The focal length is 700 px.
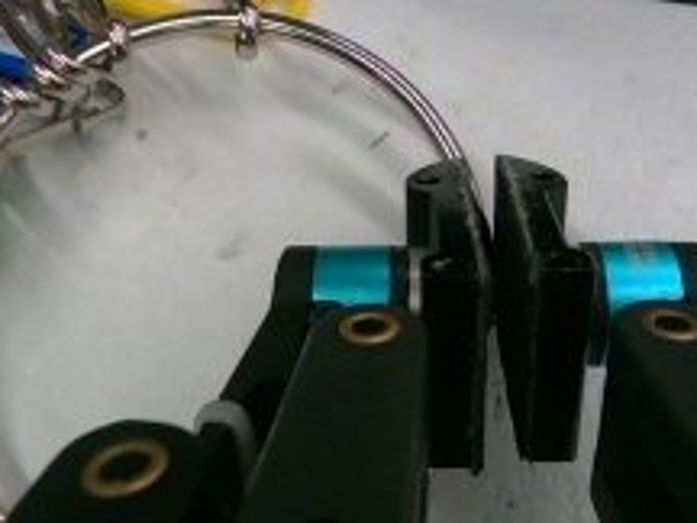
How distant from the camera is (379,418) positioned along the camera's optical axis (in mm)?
60

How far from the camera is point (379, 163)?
0.123 m

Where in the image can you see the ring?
(224, 43)

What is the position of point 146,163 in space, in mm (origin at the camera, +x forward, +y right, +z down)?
(130, -36, -18)

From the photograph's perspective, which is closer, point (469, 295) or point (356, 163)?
point (469, 295)

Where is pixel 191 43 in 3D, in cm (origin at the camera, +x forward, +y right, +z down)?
(14.2, -3.1, -4.3)

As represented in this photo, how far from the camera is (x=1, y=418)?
0.111m

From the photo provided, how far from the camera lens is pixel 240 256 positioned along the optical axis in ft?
0.388

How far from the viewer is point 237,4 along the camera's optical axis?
13.5 cm

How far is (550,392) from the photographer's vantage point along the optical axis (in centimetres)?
8.1

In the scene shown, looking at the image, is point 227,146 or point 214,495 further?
point 227,146

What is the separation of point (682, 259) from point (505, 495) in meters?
0.040

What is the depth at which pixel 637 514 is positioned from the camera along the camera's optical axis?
6.9 cm

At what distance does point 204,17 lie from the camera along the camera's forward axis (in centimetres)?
13.2

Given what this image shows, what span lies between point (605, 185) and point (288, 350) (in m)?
0.066

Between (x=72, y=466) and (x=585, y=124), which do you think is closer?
(x=72, y=466)

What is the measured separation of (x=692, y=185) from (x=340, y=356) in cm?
7.7
